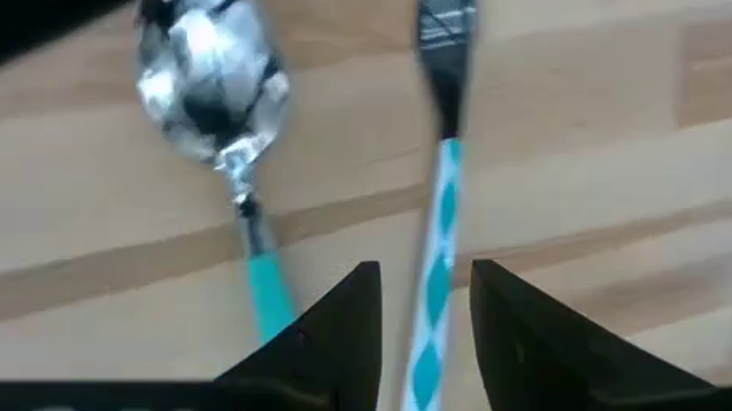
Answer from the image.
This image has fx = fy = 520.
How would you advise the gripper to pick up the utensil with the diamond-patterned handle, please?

Close the fingers gently across the sides of its patterned handle and lift it straight up.

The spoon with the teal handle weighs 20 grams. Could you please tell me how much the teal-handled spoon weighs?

20 grams

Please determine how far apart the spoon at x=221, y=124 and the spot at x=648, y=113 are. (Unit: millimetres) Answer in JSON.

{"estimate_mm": 153}

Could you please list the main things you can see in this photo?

Spoon, fork, wooden surface, black gripper fingers

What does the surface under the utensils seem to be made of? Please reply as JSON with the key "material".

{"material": "wood"}

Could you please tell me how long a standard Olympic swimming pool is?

50 metres

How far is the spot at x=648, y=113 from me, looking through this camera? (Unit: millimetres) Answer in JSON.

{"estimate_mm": 191}

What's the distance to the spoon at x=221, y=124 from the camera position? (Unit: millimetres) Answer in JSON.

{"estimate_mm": 156}

